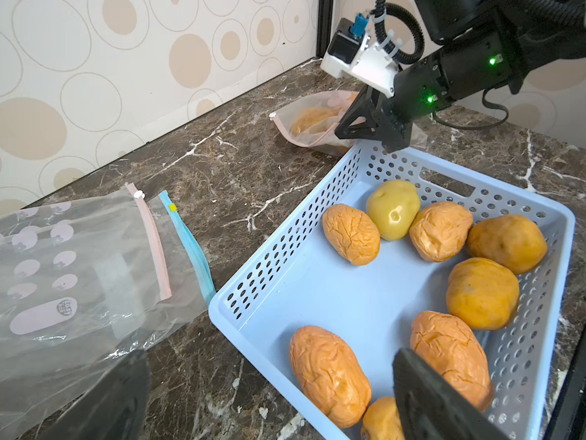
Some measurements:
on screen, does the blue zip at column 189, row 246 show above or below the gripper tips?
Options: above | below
above
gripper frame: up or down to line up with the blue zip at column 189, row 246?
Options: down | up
down
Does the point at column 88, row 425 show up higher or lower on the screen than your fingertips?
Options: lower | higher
lower
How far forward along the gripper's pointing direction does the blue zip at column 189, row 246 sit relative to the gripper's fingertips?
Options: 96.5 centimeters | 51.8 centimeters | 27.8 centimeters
27.8 centimeters
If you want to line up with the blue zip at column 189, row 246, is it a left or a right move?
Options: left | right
left
